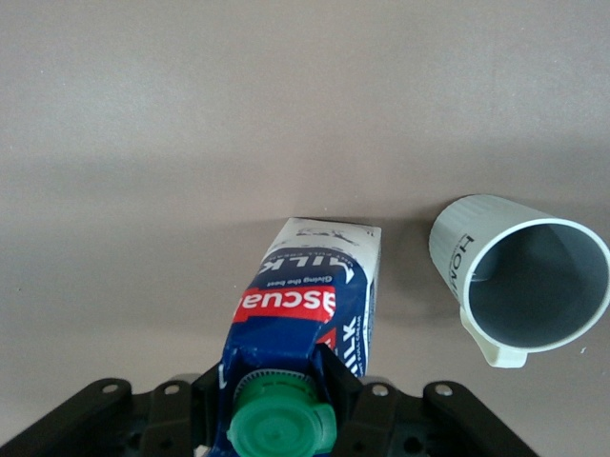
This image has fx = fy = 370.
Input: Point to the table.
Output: column 237, row 123
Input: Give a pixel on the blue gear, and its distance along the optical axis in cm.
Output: The camera can't see the blue gear from here.
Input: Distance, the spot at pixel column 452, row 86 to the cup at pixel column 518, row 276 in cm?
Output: The segment joining the spot at pixel column 452, row 86 and the cup at pixel column 518, row 276 has a length of 15.2 centimeters.
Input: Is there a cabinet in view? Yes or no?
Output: No.
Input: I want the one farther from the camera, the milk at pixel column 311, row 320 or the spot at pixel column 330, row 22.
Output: Looking at the milk at pixel column 311, row 320 and the spot at pixel column 330, row 22, the one further back is the spot at pixel column 330, row 22.
